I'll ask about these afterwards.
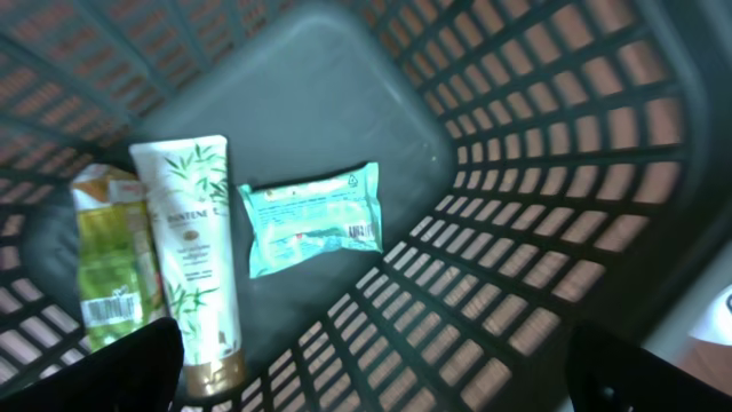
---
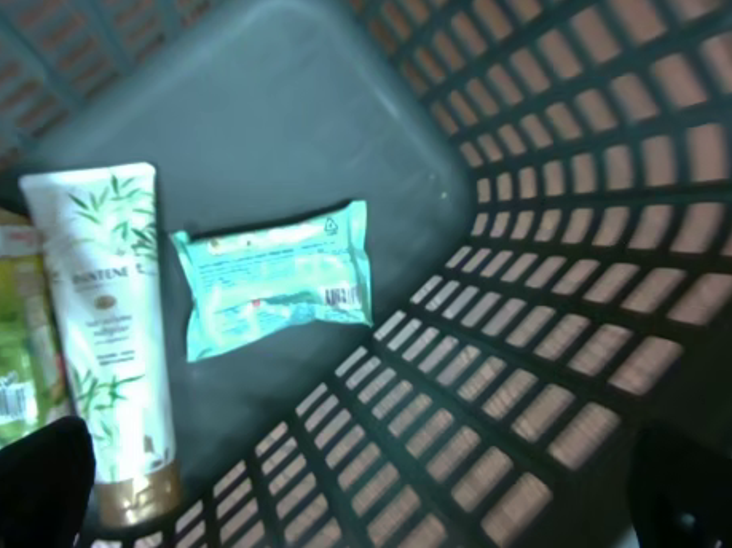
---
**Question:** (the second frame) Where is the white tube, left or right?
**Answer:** left

